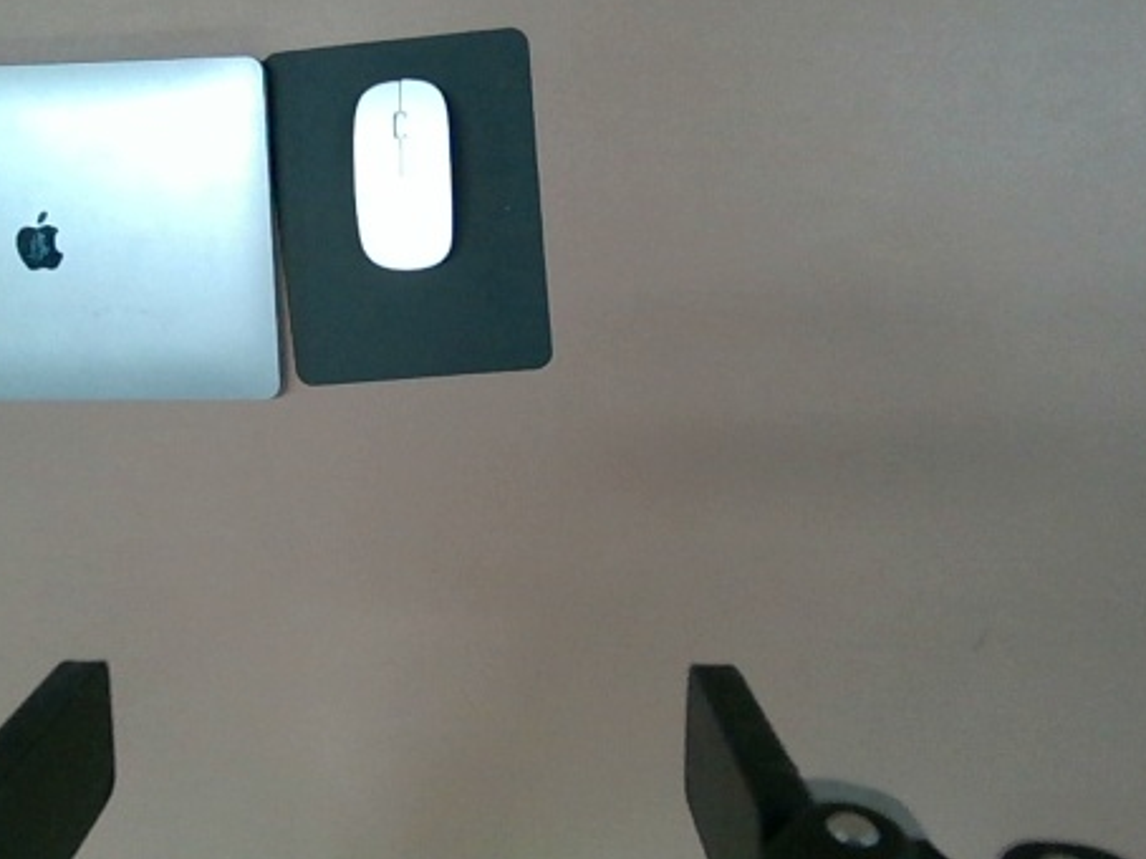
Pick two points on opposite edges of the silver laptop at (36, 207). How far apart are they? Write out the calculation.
True size ≈ 20.9 cm
Edge pixels: (31, 68), (44, 398)
Apparent size = sqrt((44 - 31)^2 + (398 - 68)^2) = 330 px
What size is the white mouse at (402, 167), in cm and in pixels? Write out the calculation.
True size ≈ 11.1 cm
Edge pixels: (398, 82), (407, 268)
Apparent size = sqrt((407 - 398)^2 + (268 - 82)^2) = 186 px
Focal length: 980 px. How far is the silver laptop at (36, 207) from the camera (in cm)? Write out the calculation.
Distance = focal length * true size / apparent size = 980 * 20.9 / 330 = 62.1 cm
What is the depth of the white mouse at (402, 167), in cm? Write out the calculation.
Distance = focal length * true size / apparent size = 980 * 11.1 / 186 = 58.5 cm
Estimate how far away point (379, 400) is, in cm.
63.0
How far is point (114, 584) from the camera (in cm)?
66.3
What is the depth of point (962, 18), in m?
0.57
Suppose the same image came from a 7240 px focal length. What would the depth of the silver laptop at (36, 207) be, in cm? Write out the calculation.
Distance = focal length * true size / apparent size = 7240 * 20.9 / 330 = 458.5 cm
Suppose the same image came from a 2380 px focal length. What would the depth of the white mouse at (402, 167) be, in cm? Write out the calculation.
Distance = focal length * true size / apparent size = 2380 * 11.1 / 186 = 142.0 cm
